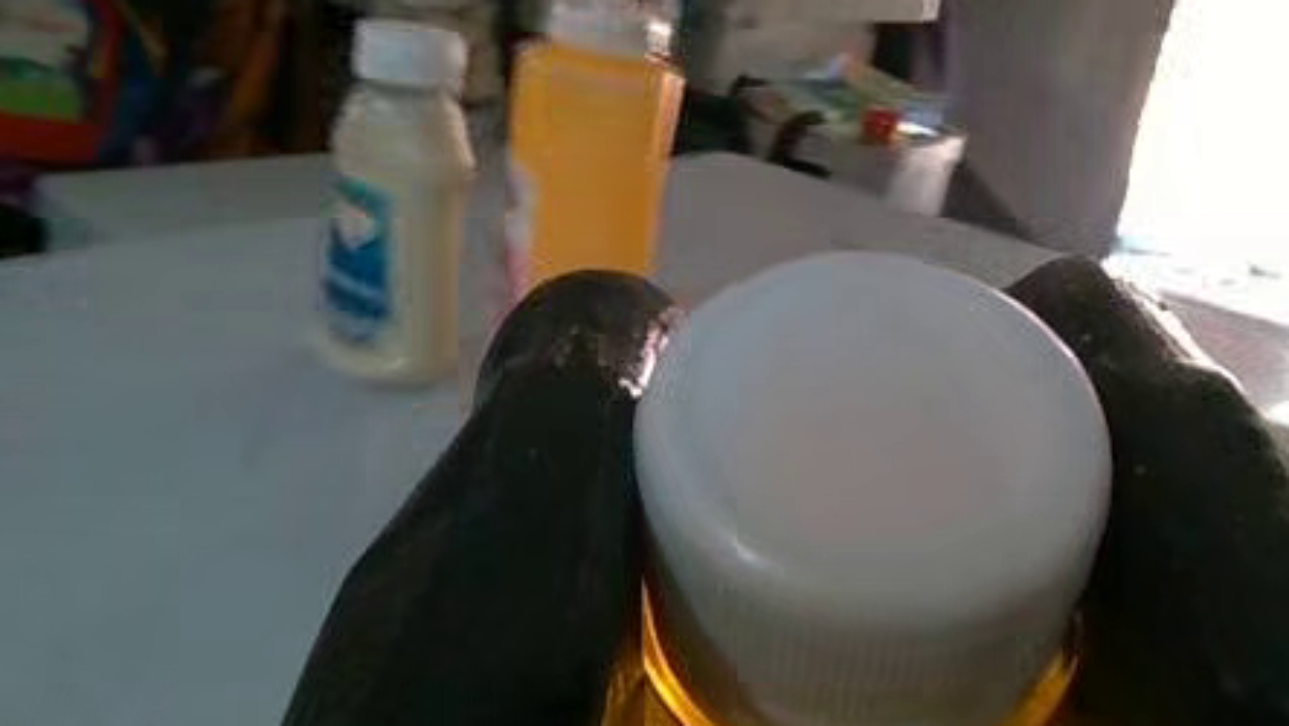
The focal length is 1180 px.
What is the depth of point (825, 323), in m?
0.073
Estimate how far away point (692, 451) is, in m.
0.067
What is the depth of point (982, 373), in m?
0.071
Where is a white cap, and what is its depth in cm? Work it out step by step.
Position in the image: (875, 451)
Edges: (648, 512), (1104, 512)
Apparent span = 1104 - 648 = 456 px
Physical span ~ 2.6 cm
Depth = focal length * physical span / apparent span = 1180 * 2.6 / 456 = 6.7 cm
